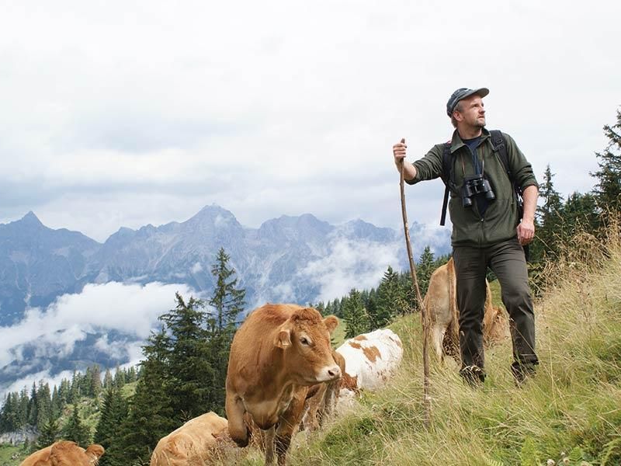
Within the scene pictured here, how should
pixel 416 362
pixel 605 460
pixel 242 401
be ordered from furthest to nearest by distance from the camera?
pixel 416 362, pixel 242 401, pixel 605 460

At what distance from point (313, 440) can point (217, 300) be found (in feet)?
136

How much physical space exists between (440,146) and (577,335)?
8.40 feet

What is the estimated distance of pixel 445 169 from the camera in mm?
5929

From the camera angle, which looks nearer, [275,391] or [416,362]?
[275,391]

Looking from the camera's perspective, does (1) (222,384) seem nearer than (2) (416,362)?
No

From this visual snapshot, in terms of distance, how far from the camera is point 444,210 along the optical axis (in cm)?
599

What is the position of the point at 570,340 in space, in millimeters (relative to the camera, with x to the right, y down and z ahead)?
(2711, 1123, 5265)

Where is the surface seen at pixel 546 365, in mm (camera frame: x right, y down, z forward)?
(2398, 1348, 5133)

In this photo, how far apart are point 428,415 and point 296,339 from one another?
5.96 ft

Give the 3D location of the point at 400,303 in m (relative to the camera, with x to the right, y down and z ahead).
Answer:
(1.79, 1.40, 10.05)

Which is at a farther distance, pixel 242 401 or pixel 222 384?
pixel 222 384

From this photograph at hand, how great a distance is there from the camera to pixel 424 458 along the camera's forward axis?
4001 millimetres

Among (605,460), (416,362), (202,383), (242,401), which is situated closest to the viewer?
(605,460)

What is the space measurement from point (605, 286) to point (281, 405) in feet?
14.7

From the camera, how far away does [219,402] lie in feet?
119

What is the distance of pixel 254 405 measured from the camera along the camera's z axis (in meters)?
6.50

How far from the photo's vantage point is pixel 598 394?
12.2ft

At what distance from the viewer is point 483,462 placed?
3543 millimetres

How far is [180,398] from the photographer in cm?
3465

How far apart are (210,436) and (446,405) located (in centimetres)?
752

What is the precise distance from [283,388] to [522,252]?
333cm

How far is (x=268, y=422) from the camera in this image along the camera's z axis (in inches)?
256
